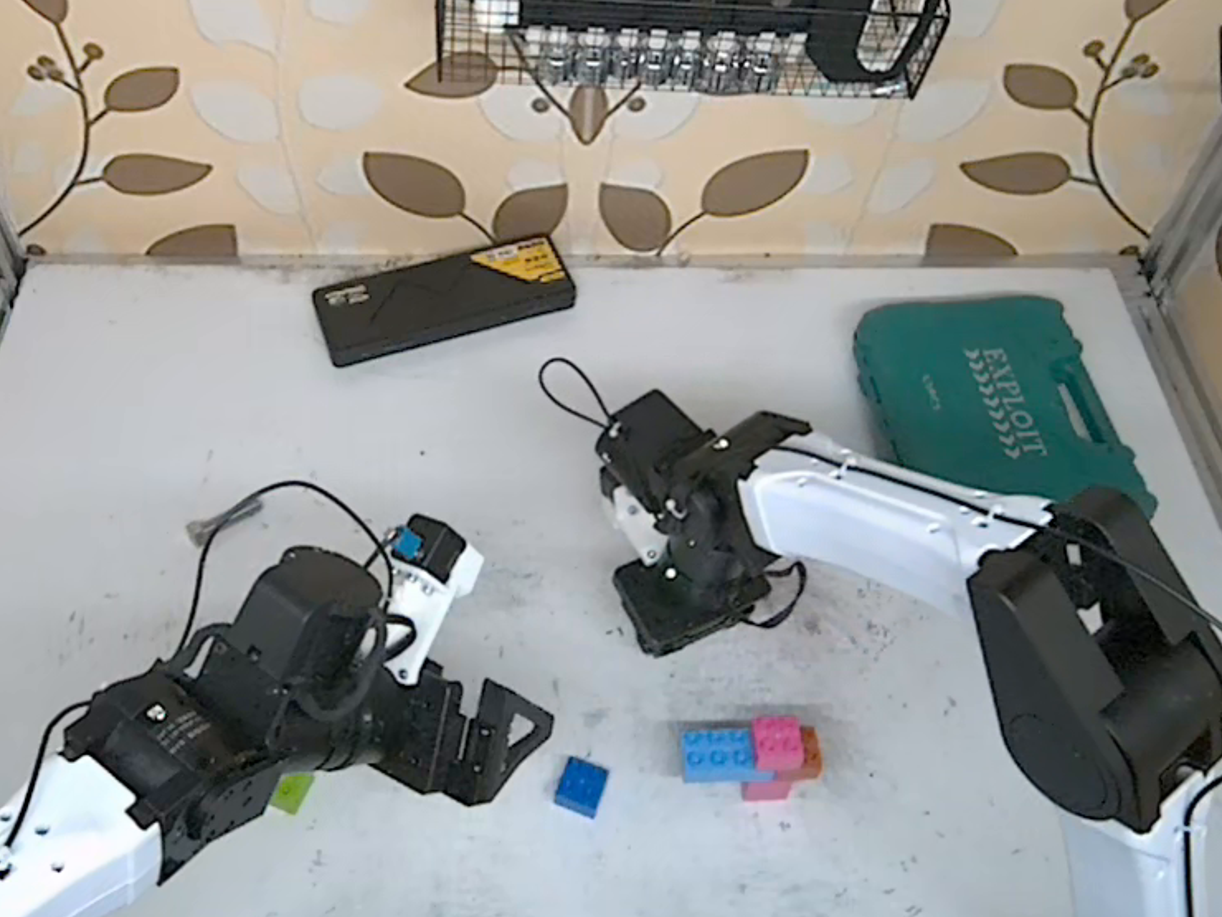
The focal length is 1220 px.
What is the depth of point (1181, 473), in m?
1.073
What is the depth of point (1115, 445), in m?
1.040
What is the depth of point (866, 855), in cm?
86.4
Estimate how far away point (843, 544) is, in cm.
65.4
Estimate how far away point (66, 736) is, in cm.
55.3
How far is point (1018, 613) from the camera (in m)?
0.530
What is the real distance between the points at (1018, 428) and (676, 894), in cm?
48.6
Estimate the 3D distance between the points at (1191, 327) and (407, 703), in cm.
97.0
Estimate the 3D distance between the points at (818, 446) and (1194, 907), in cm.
28.9
